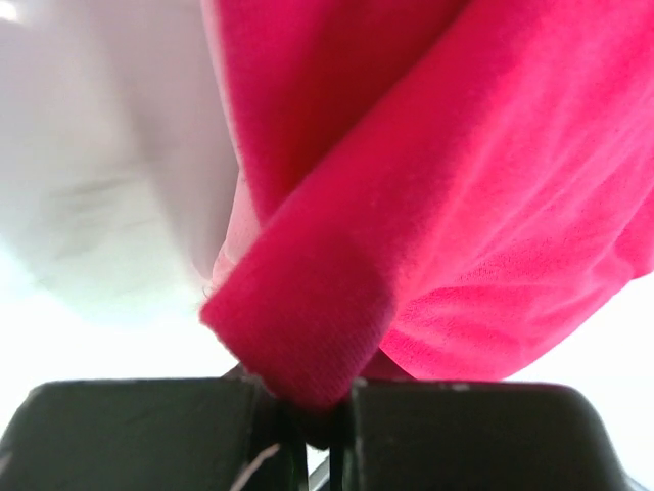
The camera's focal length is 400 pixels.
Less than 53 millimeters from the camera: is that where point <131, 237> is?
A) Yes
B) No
B) No
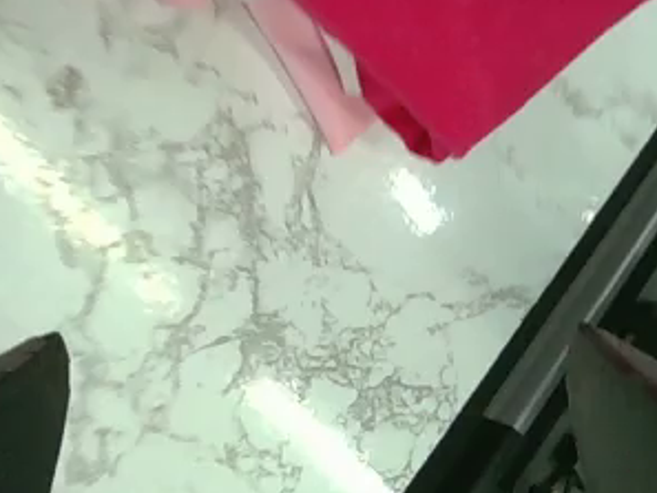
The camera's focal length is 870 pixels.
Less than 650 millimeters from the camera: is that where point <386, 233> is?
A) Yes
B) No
A) Yes
